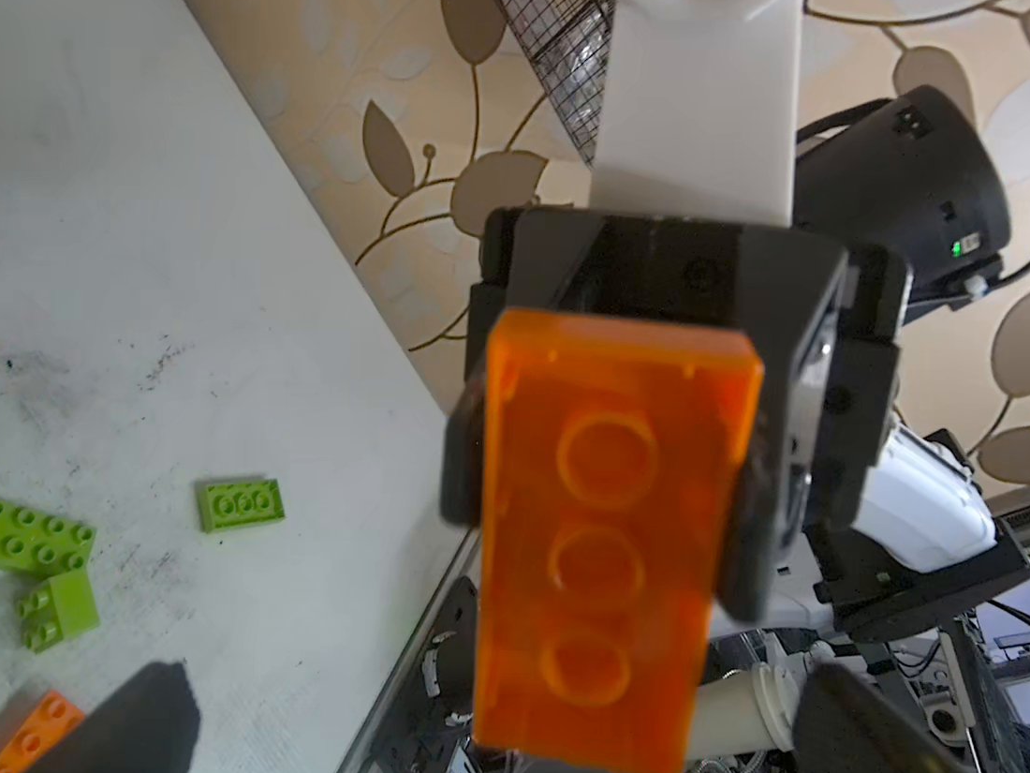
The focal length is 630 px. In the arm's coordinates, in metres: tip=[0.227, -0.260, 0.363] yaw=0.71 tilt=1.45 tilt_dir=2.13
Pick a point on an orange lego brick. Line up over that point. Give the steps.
Orange lego brick: at (603, 613)
Spot straight below the gripper: (496, 696)
Error right in the picture: about -0.006 m, after correcting for the viewing angle (in raw pixels, the point is right of the landing spot)
Error up in the picture: about 0.000 m
Picture right, in the arm's axes = (cos(yaw), sin(yaw)) = (cos(0.71), sin(0.71)) = (0.758, 0.652)
Picture up, in the arm's axes = (-sin(yaw), cos(yaw)) = (-0.652, 0.758)
Move = error right * picture right + error up * picture up = -0.006 * (0.758, 0.652) + 0.000 * (-0.652, 0.758) = (-0.005, -0.004) m
New position = tip + move = (0.227, -0.260) + (-0.005, -0.004) = (0.222, -0.264) m
Length of the move = sqrt((-0.005)^2 + (-0.004)^2) = 0.006 m
Lined up already (within 0.02 m)? 0.006 < 0.02, so yes
